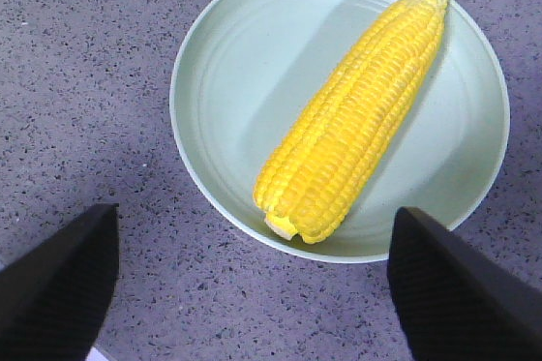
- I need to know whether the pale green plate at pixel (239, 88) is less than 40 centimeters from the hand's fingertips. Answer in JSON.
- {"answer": true}
